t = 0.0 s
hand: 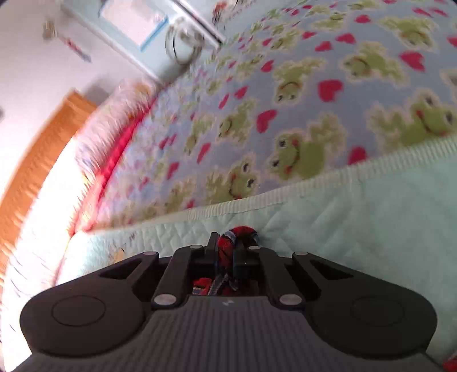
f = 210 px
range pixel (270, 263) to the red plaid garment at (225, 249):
3.4 centimetres.
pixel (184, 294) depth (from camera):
6.3 centimetres.
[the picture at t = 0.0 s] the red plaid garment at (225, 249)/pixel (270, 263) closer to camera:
Pixel (270, 263).
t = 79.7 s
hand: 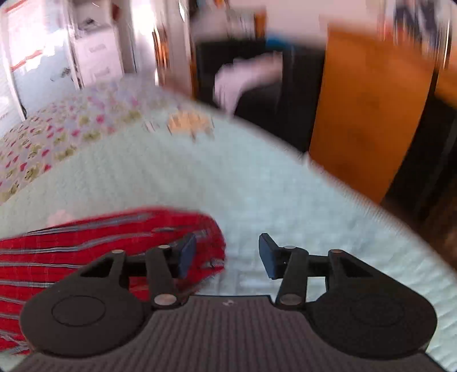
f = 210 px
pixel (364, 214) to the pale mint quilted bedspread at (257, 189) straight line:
11.0 centimetres.
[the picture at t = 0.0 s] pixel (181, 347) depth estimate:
4.2 centimetres.
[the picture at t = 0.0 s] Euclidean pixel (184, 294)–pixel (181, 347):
2.2 centimetres.
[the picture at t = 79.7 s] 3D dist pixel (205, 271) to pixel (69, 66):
188.1 centimetres.
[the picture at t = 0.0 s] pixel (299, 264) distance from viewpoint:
7.9 centimetres.
